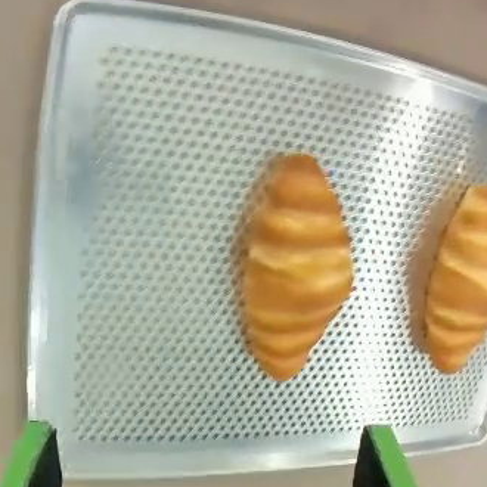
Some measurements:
Placing ten identical items end to end, which would make the longer row: ten of the golden croissant @ (297, 248) or the perforated metal tray @ (171, 104)? The perforated metal tray
If held right in front of the wrist camera, which would block less of the view, the golden croissant @ (297, 248) or the perforated metal tray @ (171, 104)? The golden croissant
